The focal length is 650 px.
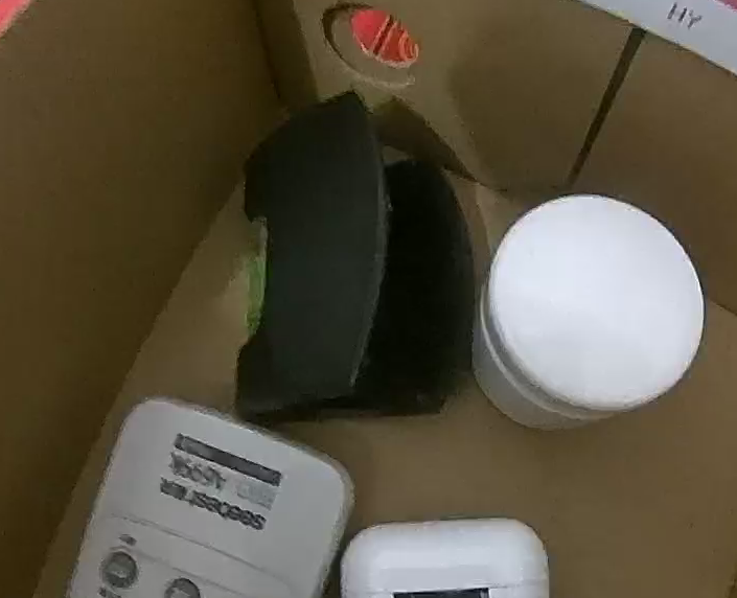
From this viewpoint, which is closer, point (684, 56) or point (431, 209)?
point (684, 56)

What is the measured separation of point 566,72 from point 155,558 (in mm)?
135

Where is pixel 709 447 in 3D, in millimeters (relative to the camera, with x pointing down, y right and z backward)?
(36, 90, -149)

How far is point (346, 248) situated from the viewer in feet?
0.427

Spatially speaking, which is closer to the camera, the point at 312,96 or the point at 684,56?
the point at 684,56

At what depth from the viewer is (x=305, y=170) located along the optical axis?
145 millimetres

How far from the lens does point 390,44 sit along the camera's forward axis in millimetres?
146

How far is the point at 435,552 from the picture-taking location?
0.118m

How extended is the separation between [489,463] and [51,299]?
0.352 ft

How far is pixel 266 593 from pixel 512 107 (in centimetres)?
12.0

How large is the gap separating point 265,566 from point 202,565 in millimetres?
14

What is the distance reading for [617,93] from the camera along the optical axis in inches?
4.69

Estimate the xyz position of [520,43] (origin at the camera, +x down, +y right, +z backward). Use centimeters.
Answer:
(-5.3, 2.9, -12.0)

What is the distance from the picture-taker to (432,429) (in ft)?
0.503

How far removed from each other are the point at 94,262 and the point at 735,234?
0.474ft

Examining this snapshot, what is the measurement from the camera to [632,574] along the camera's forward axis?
13.9cm

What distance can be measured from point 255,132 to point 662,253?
111 millimetres

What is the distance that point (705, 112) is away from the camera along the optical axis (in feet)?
0.360

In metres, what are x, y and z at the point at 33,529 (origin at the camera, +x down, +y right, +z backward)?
(0.052, -0.085, -0.137)

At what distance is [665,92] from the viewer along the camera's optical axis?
0.111 meters
